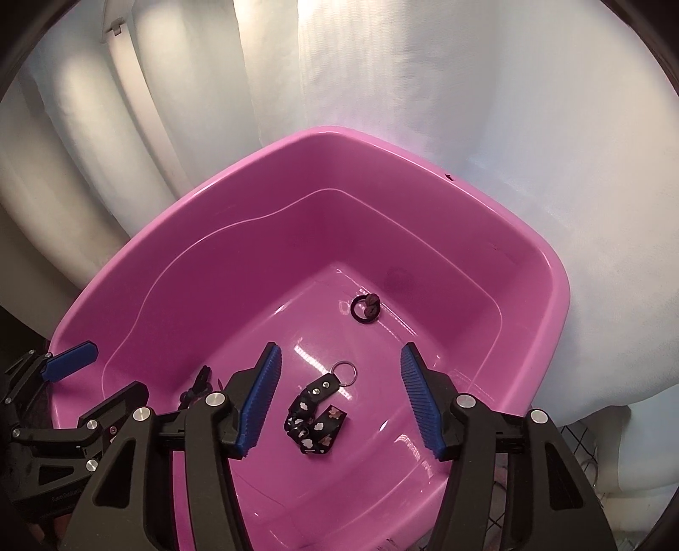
| nearest to cam (point (281, 98)|point (324, 505)) | Point (324, 505) |
| range offset point (332, 145) behind point (501, 332) | 50 mm |
| point (357, 237) depth | 284 mm |
